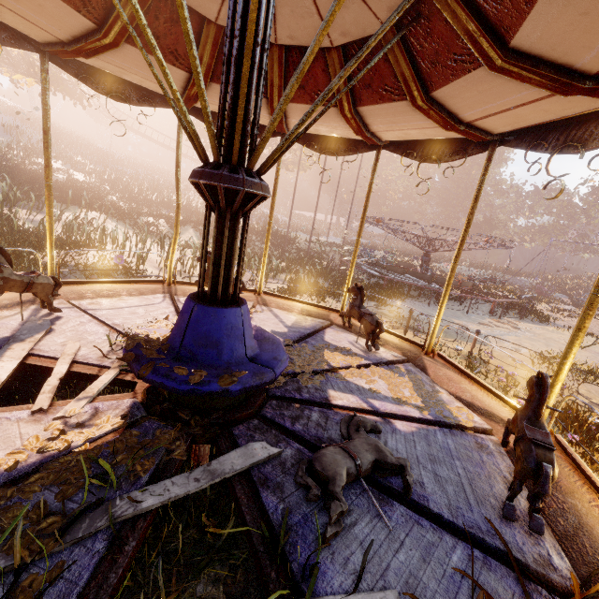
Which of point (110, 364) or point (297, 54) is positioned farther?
point (297, 54)

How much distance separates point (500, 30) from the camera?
2291 millimetres

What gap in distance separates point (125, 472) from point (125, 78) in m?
5.39

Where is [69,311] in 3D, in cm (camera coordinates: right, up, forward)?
(-340, -17, 443)

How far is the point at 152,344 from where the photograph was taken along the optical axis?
9.46 ft

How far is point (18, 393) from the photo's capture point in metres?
4.54

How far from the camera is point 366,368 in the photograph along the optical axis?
4465 millimetres

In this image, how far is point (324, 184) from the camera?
74.2 m

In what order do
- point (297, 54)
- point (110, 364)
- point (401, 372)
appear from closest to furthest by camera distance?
point (110, 364) < point (297, 54) < point (401, 372)

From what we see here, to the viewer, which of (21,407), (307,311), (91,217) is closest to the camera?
(21,407)

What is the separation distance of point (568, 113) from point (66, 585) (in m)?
5.48

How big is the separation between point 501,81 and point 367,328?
3406 millimetres

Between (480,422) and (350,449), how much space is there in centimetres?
215

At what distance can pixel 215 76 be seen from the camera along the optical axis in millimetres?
4086

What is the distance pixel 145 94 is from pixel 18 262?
6.95 metres

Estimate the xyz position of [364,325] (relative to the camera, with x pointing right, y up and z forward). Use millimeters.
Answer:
(1090, -431, 5020)

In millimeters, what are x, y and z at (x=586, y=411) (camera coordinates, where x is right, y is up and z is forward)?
(6495, -2532, 6781)

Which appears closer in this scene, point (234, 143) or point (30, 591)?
point (30, 591)

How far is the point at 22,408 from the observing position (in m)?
2.57

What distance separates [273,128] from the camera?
232 centimetres

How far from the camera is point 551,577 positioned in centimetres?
193

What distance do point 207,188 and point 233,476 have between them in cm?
233

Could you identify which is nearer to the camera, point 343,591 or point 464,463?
point 343,591
